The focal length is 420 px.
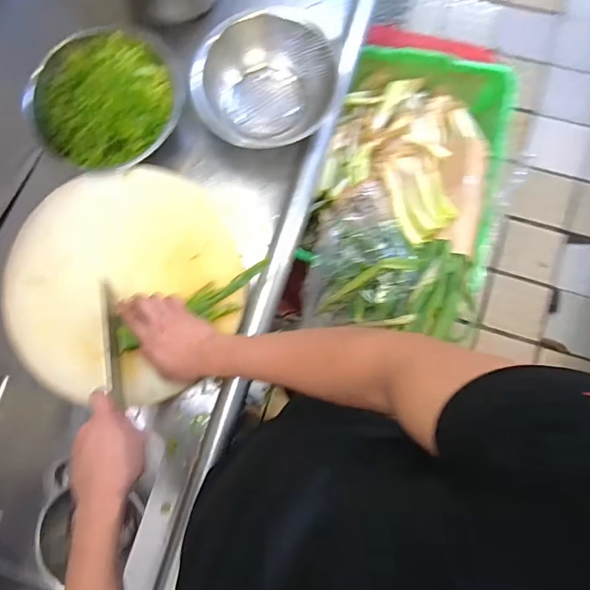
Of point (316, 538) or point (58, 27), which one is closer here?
point (316, 538)

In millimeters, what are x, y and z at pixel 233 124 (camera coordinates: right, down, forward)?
(-109, -289, 707)

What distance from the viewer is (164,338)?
0.53 meters

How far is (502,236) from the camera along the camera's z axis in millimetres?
1539

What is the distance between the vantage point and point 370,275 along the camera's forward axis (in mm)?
731

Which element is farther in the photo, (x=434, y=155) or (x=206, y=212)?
(x=434, y=155)

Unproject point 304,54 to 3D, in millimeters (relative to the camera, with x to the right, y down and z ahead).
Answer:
(10, -395, 700)

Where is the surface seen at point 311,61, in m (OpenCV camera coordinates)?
(0.022, -0.385, 0.708)

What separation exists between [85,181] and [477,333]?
4.219 ft

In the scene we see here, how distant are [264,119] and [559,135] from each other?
1.32 meters

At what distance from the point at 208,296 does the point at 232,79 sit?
0.36 metres

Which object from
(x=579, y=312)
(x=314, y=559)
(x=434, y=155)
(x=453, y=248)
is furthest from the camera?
(x=579, y=312)

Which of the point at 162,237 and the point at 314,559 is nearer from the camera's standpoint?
the point at 314,559

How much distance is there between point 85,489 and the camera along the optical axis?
1.377ft

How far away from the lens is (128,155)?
0.64m

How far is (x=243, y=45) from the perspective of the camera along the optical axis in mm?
648

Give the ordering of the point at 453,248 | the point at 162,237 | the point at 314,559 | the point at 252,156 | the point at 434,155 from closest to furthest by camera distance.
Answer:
the point at 314,559, the point at 162,237, the point at 252,156, the point at 453,248, the point at 434,155

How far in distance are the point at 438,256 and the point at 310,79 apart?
374 millimetres

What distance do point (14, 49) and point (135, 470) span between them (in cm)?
91.6

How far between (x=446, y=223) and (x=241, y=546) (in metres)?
0.66

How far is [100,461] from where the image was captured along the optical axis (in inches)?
16.64

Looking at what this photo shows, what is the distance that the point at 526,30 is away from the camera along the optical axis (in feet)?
5.80

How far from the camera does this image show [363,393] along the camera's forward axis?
40.7cm
